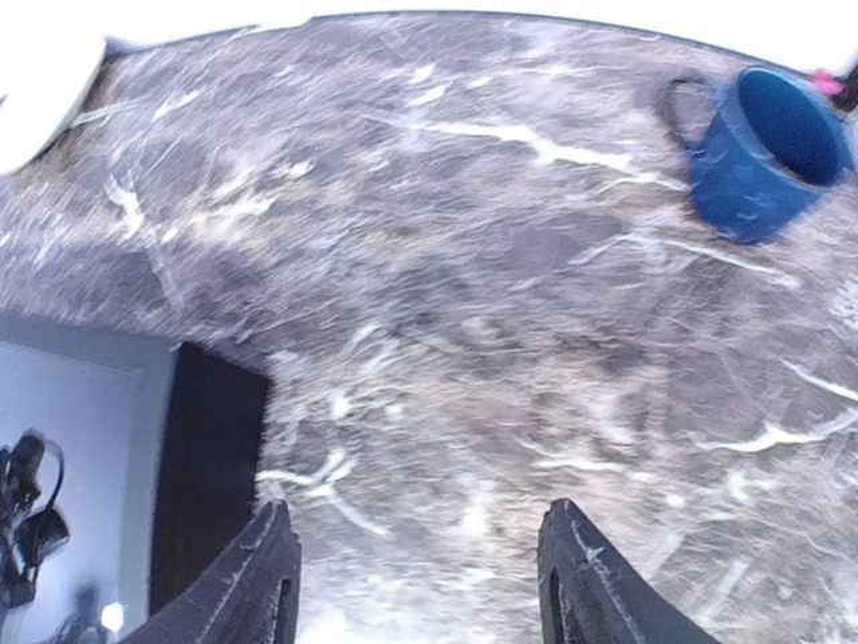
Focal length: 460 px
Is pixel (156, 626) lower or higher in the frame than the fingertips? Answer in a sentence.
Pixel (156, 626) is lower in the frame.
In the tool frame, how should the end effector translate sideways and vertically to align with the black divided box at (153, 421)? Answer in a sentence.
The gripper should go 10.8 cm to the left and 2.0 cm down.
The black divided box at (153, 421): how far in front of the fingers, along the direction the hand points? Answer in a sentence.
Along where the gripper points, the separation between its tips and the black divided box at (153, 421) is 6.7 cm.
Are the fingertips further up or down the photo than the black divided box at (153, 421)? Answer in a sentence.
The fingertips are further down in the photo.
